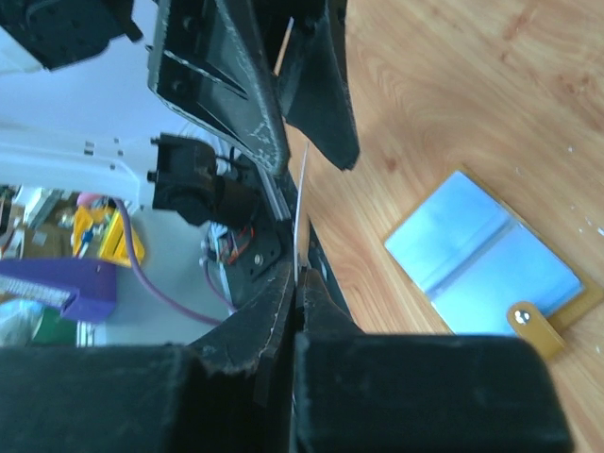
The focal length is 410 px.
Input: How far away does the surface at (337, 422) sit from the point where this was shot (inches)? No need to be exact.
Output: 1 in
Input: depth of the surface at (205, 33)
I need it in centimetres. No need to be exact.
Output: 19 cm
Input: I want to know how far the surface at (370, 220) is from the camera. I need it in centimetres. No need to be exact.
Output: 42 cm
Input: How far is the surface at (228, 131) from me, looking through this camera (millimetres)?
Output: 192 mm
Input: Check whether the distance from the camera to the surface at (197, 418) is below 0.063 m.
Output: yes
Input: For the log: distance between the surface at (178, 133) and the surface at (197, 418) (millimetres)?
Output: 815 mm
